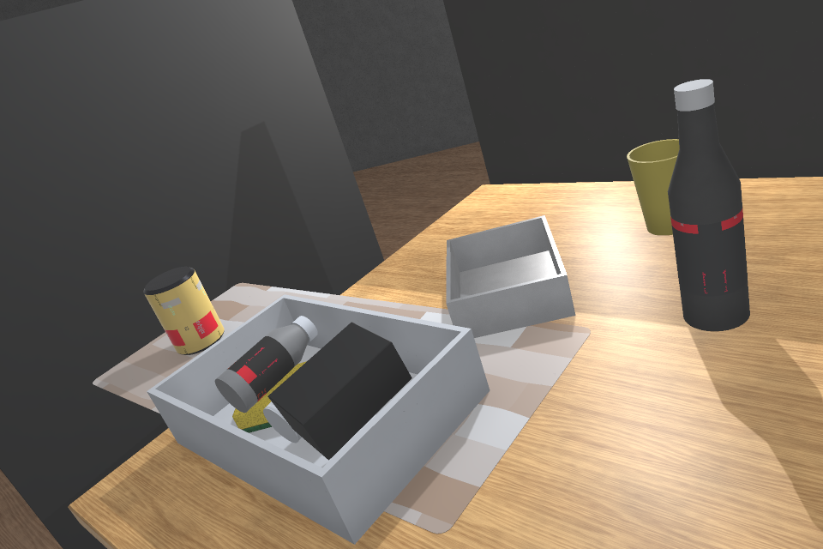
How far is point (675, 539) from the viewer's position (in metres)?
0.417

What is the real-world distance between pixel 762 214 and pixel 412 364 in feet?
1.553

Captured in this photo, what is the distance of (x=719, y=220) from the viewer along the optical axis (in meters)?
0.540

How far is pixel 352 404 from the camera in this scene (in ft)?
1.743

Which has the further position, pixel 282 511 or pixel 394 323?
pixel 394 323

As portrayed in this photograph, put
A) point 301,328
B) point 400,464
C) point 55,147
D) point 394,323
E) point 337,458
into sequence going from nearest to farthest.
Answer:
1. point 337,458
2. point 400,464
3. point 394,323
4. point 301,328
5. point 55,147

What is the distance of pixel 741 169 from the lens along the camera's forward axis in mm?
893

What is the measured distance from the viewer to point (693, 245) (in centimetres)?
56.1

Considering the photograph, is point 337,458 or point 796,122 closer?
point 337,458

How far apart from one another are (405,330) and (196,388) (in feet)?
0.839

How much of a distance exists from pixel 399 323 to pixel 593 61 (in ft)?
1.856

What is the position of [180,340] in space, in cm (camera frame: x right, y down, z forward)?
(-32.7, 9.4, 87.3)

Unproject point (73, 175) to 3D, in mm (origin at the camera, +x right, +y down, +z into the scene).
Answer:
(-527, -154, 962)

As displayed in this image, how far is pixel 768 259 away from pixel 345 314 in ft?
1.540

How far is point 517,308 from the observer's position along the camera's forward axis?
2.249ft

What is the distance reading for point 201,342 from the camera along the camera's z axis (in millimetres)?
878

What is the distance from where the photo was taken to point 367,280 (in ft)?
3.068

